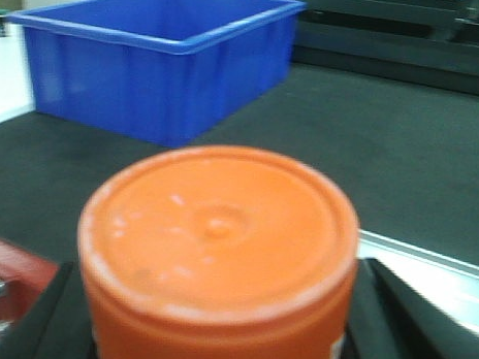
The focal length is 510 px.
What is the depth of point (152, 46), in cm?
69.5
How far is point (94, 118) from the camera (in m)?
0.830
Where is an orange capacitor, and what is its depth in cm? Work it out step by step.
Location: (218, 234)
Edges: (83, 282), (353, 282)
Span in the image = 353 - 83 = 270 px
True span ≈ 4.1 cm
Distance from the camera = focal length · true span / span in the image = 510 · 4.1 / 270 = 7.7 cm
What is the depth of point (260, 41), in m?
0.897
